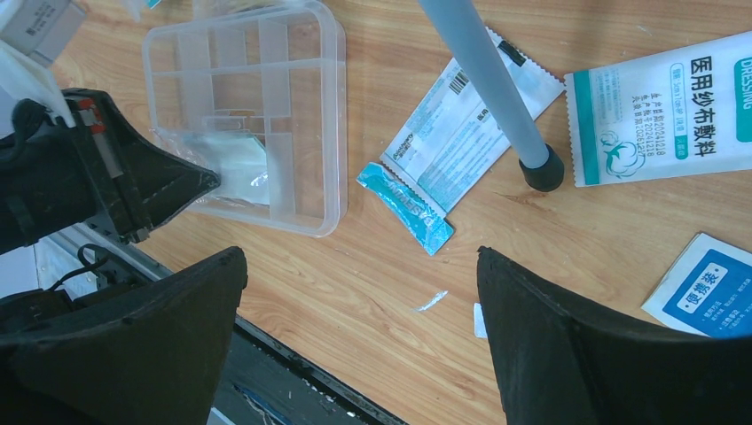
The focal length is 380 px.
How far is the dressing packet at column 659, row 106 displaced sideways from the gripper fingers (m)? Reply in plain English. Relative to the jaws, the side-to-side position of the dressing packet at column 659, row 106 is 0.141 metres right.
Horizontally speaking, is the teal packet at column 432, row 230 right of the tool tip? Yes
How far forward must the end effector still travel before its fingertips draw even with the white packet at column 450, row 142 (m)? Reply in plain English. Only counting the approach direction, the white packet at column 450, row 142 is forward of the fingertip plane by 0.099 metres.
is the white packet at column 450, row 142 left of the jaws No
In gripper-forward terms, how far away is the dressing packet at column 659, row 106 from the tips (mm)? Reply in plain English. The gripper's remaining advance to be level with the dressing packet at column 659, row 106 is 70 millimetres.
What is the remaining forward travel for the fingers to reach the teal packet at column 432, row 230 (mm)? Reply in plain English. To be level with the teal packet at column 432, row 230, the gripper must still advance 68 millimetres.
